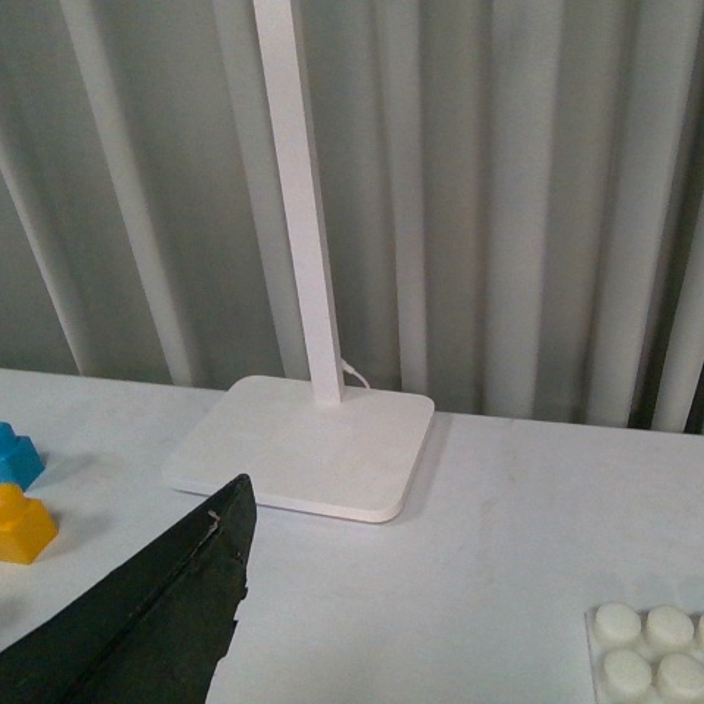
Work out how far left or right the block near 9,527 is from the claw. Roughly is fine.
About 30 centimeters to the left, I think.
Measured only along the gripper's pointing direction, how far away from the fingertips is the block near 9,527? Roughly is fine.
About 21 centimeters along the axis.
